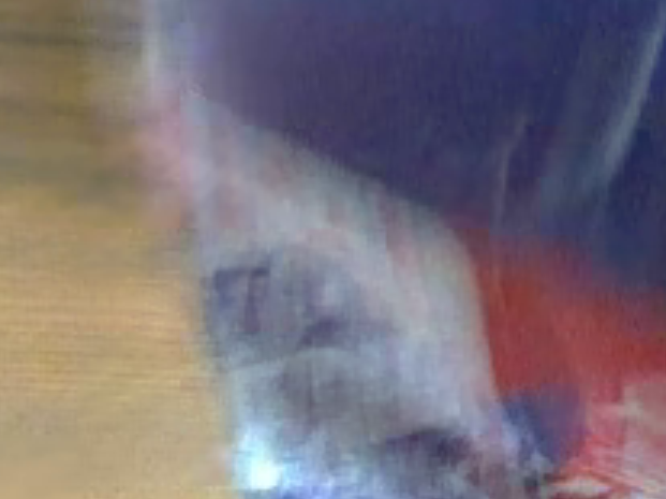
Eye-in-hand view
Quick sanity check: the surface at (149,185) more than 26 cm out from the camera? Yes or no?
No
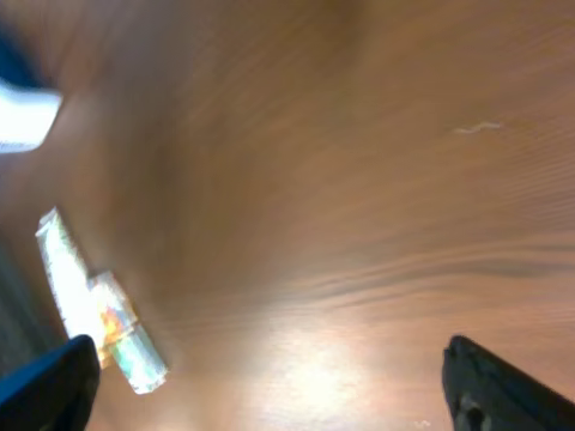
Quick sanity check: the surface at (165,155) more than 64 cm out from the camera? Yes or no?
No
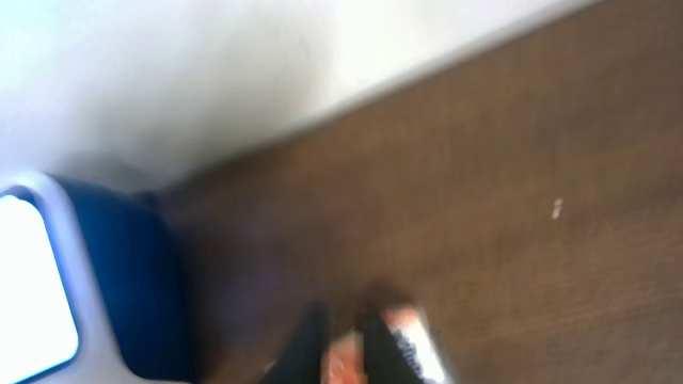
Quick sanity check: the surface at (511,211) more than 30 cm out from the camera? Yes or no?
No
